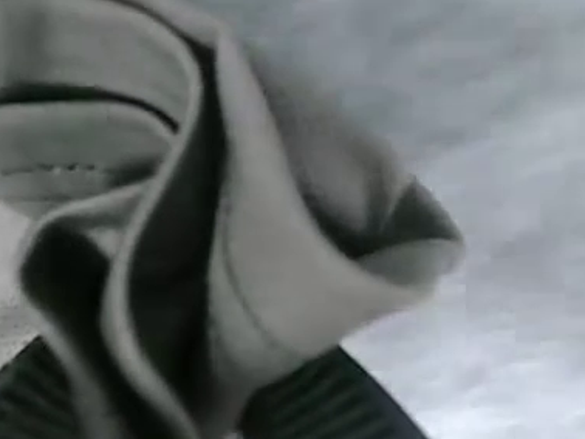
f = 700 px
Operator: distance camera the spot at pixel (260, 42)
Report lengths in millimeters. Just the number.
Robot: 110
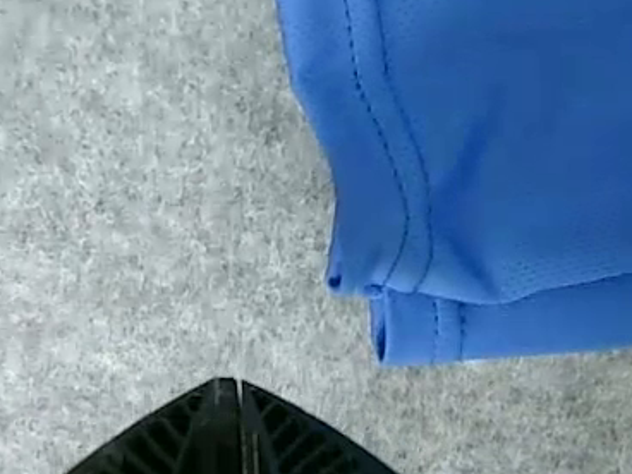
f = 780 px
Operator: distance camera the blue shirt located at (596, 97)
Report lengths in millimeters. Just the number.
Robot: 160
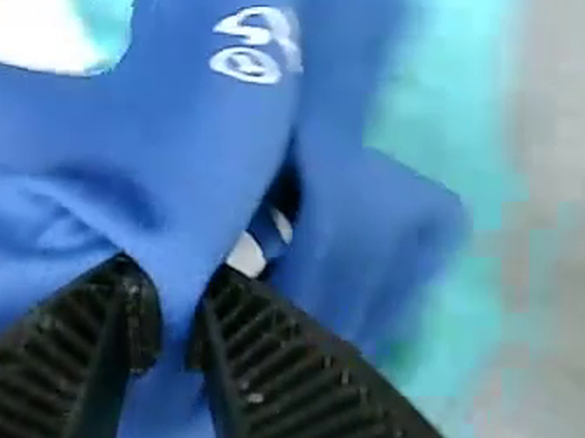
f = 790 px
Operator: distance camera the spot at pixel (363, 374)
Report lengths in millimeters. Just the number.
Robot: 100
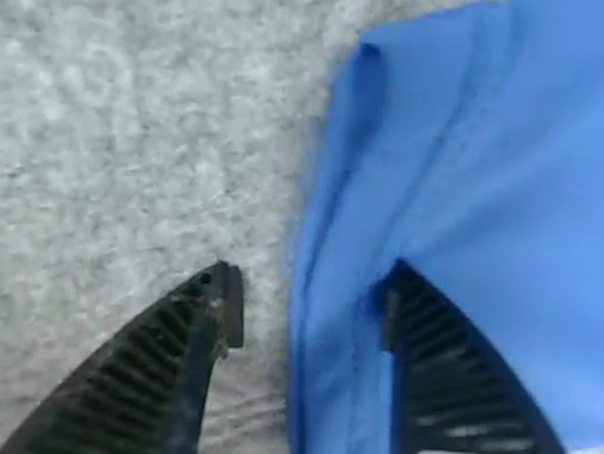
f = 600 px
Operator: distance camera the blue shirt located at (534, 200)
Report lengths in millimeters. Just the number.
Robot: 116
